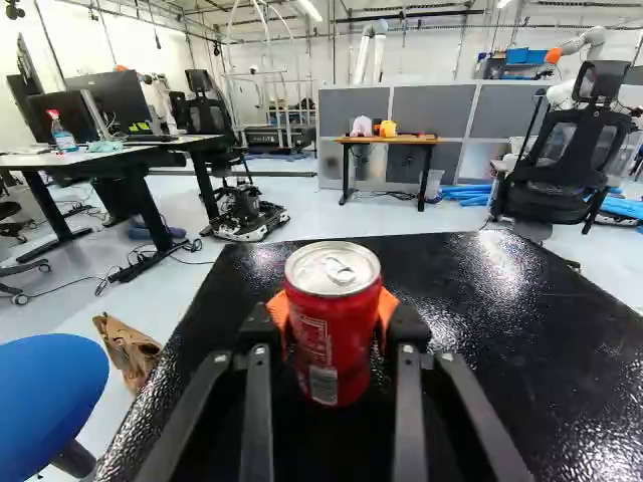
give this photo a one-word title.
grip
Of point (405, 99) and point (415, 56), which lies nearer to the camera?
point (405, 99)
Is point (474, 160) in front of point (554, 128), as seen from the camera?
no
What's the camera's distance to point (597, 441)?
0.14 meters
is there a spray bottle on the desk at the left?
yes, there's a spray bottle with a red top on the desk.
Under 0.09 meters from the camera, the upright red can located at (335, 326)?
no
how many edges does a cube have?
a cube has 12 edges.
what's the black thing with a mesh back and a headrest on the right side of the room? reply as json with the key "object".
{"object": "office chair"}
